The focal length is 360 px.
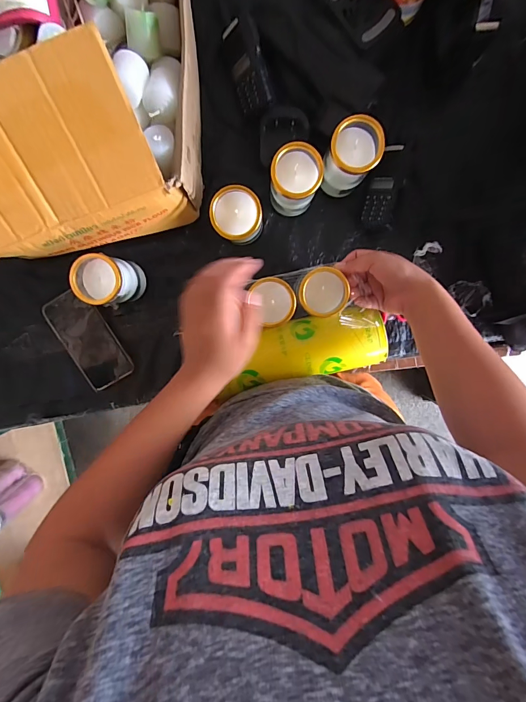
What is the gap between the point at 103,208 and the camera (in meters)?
0.401

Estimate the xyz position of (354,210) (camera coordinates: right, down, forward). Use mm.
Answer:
(140, -215, 543)

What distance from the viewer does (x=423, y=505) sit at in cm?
19.8

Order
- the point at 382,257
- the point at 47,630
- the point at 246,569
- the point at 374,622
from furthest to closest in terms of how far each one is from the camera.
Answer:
the point at 382,257 > the point at 47,630 > the point at 246,569 > the point at 374,622

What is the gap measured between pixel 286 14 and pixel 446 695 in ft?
2.243

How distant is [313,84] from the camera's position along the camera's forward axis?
0.492 meters

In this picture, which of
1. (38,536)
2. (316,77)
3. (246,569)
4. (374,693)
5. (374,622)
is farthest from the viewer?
(316,77)

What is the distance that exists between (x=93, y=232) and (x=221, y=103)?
27.7cm

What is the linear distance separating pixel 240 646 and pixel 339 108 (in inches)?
23.25

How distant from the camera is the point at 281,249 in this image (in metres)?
0.553

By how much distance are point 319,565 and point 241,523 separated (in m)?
0.048

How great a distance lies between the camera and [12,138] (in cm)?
36.2

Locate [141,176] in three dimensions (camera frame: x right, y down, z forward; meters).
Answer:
(-0.132, -0.190, 0.387)

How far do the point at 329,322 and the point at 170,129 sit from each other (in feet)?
0.987

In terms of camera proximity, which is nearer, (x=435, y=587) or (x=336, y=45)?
(x=435, y=587)

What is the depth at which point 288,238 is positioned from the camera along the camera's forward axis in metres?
0.550

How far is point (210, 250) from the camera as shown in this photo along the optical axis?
557mm

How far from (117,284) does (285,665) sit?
0.423 m

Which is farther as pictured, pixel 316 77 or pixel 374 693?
pixel 316 77

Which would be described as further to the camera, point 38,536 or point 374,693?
point 38,536

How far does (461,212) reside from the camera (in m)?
0.542

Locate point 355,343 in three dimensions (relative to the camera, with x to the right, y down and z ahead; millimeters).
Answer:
(129, -11, 493)

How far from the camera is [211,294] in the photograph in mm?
358
